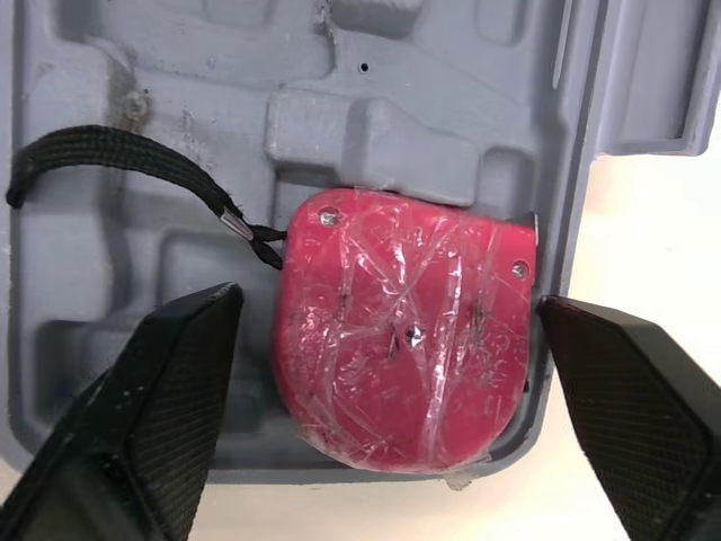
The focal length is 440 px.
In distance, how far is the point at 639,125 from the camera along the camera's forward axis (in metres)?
0.098

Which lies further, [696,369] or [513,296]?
[513,296]

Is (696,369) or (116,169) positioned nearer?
(696,369)

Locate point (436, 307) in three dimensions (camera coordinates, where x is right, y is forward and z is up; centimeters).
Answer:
(1.5, 8.8, -0.6)

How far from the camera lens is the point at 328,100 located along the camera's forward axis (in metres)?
0.094

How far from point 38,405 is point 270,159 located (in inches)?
2.64

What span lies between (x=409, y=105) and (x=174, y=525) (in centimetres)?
9.3

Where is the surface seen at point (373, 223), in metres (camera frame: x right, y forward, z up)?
(0.003, 0.091, 0.011)

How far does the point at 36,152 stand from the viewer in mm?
75

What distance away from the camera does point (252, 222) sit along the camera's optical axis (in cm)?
9.8

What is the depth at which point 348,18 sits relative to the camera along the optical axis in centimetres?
9.4

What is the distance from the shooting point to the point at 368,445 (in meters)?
0.085

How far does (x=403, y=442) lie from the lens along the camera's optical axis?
0.086 metres

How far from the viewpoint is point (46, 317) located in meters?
0.083

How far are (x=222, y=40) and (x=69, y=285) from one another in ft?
0.193

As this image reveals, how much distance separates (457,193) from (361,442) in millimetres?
57

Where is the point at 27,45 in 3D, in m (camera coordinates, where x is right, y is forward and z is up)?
(-0.057, 0.075, 0.040)

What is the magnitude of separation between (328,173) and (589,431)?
7.4 cm

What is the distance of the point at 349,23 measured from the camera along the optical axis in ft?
0.311
